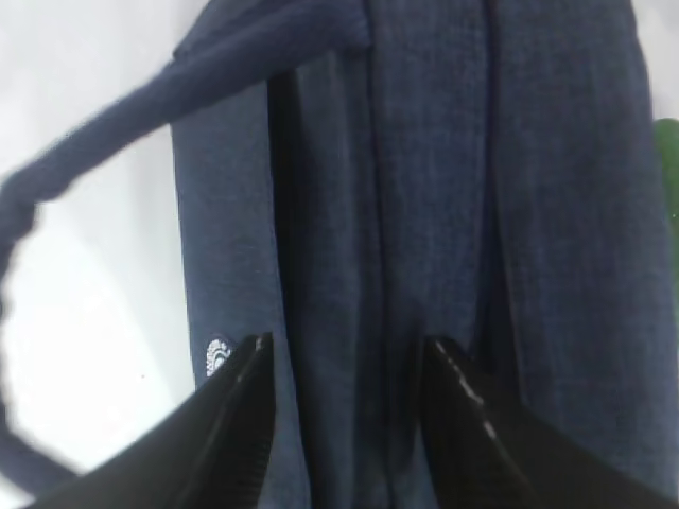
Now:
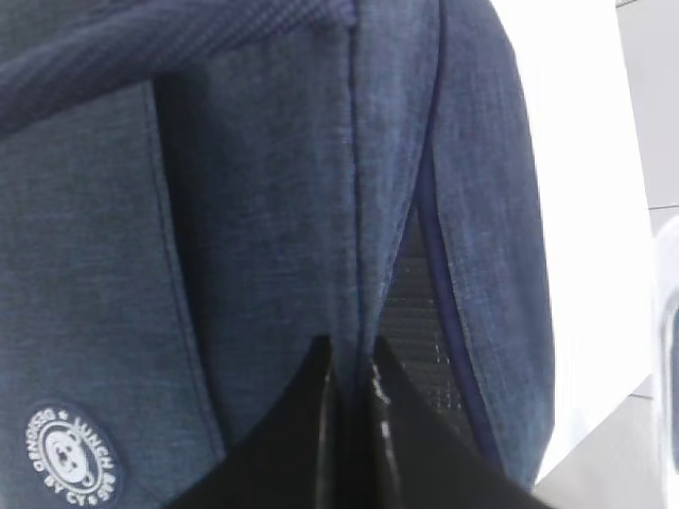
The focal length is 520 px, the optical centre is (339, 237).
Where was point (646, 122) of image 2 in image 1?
out of view
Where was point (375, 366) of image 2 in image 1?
on the gripper
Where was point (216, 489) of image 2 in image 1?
on the gripper
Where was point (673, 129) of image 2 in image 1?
out of view
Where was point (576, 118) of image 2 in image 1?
out of view
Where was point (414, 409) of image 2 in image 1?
on the gripper
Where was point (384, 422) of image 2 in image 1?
on the gripper
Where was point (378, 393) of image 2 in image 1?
on the gripper
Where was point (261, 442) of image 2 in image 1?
on the gripper
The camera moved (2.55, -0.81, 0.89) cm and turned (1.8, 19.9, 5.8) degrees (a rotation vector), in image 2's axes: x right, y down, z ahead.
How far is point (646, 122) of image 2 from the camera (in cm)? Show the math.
Match in image 1: out of view, so can't triangulate
Depth ~ 82.7 cm
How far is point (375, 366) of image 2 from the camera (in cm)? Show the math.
Match in image 1: it moves with the camera, so can't triangulate
Depth ~ 10.0 cm
